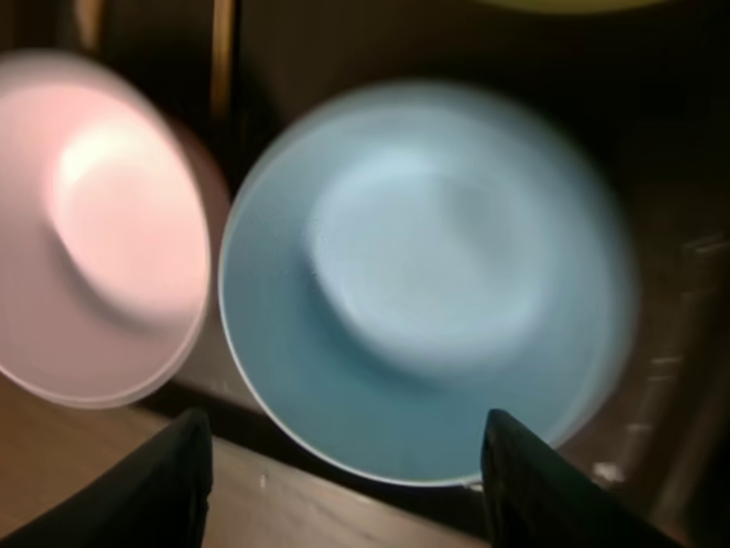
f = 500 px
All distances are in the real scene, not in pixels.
A straight line from pixel (143, 40) to pixel (458, 387) would be 19.7 centimeters long.
A straight line from pixel (269, 518) to pixel (546, 108) would be 22.0 centimeters long.
A straight line from pixel (633, 192) to pixel (660, 273) would be 3.1 centimeters long.
From where the picture was taken, pixel (102, 254) is about 22.3 centimeters away.
The distance from the camera to pixel (546, 108) is 18.1 centimeters.
Out of pixel (143, 40) and pixel (269, 518), closest to the camera is pixel (143, 40).
Pixel (458, 387) is at a depth of 19.7 centimeters.
Pixel (660, 273) lies at roughly 18.4 centimeters from the camera.
